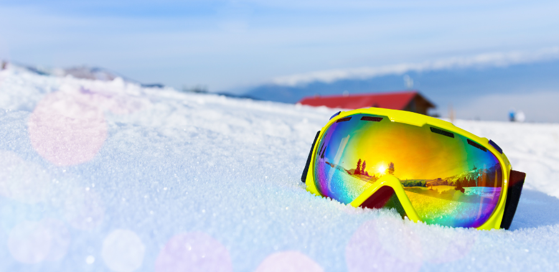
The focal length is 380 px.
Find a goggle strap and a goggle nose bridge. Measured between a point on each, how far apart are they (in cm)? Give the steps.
Goggle strap: pixel (512, 197), depth ≈ 31.4 cm
Goggle nose bridge: pixel (381, 196), depth ≈ 32.9 cm
Difference across the image ≈ 10.3 cm
Depth difference = 32.9 - 31.4 = 1.5 cm
Straight-line distance = √(difference across the image² + depth difference²) = √(10.3² + 1.5²) = 10.4 cm
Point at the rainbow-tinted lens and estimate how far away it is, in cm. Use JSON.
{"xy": [418, 166], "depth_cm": 34.2}
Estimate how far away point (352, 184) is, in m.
0.350
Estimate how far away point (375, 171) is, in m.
0.351
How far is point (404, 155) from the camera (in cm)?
34.6
